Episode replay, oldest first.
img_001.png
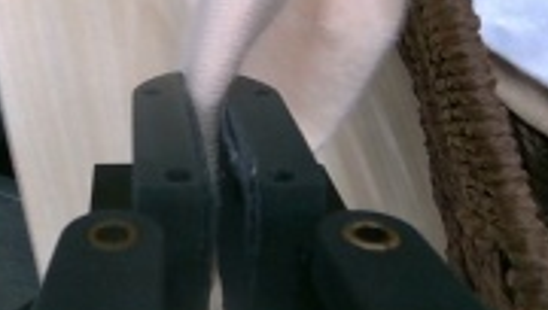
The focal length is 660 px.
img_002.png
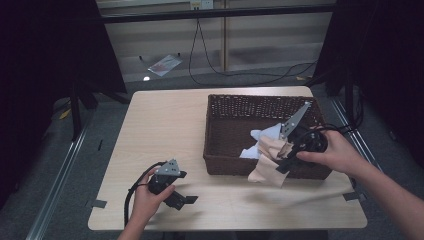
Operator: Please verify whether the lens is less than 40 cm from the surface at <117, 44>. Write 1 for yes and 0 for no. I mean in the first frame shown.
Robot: 1
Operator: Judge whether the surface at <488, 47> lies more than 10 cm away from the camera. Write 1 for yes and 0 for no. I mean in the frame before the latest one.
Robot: 1
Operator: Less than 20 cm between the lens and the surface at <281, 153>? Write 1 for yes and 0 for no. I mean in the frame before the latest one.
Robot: 1
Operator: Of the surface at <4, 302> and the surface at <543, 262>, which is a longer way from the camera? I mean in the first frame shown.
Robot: the surface at <4, 302>
